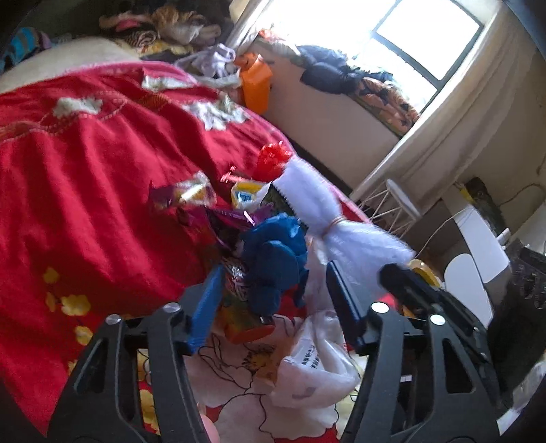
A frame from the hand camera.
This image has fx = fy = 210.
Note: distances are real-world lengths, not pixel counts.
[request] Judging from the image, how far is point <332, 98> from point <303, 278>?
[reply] About 1528 mm.
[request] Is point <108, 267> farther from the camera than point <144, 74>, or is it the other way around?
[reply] Point <144, 74>.
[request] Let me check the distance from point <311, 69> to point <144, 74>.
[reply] About 1298 mm.
